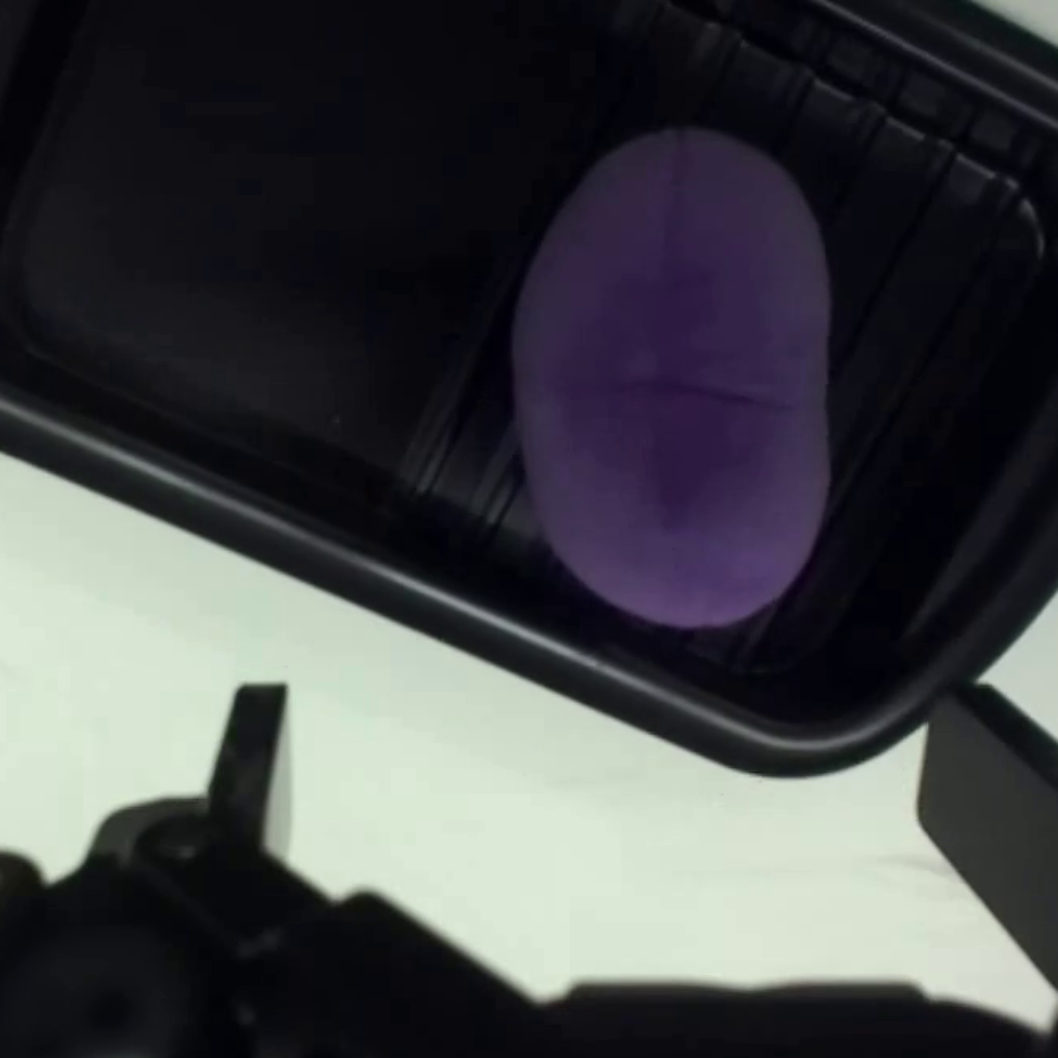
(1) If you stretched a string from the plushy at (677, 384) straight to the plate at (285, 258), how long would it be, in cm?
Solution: 9.8 centimetres.
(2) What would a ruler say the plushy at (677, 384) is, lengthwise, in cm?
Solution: 8.6 centimetres.
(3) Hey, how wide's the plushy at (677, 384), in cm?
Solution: 5.3 centimetres.
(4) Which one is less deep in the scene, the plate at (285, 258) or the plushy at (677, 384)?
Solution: The plushy.
